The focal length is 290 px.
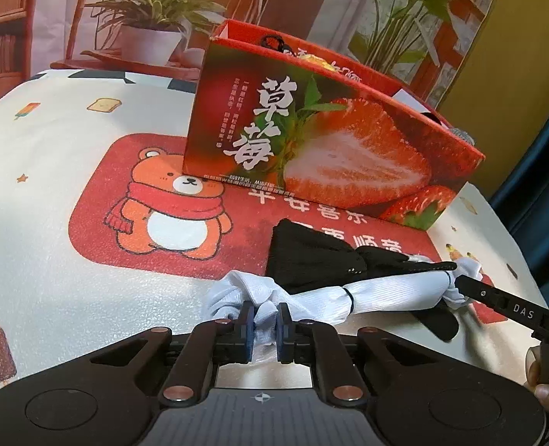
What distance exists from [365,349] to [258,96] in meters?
0.193

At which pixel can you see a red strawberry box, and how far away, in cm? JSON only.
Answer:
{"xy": [330, 150], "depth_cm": 24.9}

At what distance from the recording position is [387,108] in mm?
220

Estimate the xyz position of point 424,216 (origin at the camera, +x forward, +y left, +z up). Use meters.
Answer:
(0.322, -0.186, 0.010)

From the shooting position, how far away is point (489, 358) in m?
0.226

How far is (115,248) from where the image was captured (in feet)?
0.586

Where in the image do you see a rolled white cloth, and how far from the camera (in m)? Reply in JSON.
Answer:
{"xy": [380, 294], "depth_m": 0.190}

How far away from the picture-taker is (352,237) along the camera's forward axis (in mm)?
279

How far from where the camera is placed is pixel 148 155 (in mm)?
263

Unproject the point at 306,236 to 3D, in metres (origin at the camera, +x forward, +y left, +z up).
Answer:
(0.212, -0.024, -0.010)

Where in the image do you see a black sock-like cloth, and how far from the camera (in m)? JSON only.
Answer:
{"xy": [315, 254], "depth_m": 0.197}

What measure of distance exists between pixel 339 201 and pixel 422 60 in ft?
1.825

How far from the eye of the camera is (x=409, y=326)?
21.9cm

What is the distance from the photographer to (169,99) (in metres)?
0.366

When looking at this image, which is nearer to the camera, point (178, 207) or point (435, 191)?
point (178, 207)

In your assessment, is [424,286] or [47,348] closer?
[47,348]

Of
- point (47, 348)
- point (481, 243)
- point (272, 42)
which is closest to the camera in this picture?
point (47, 348)

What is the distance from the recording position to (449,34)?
19.67 inches

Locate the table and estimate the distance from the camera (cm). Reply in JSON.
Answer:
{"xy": [37, 250], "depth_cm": 15.0}

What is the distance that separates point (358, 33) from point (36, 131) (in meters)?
0.633

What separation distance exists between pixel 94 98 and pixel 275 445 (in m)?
0.430
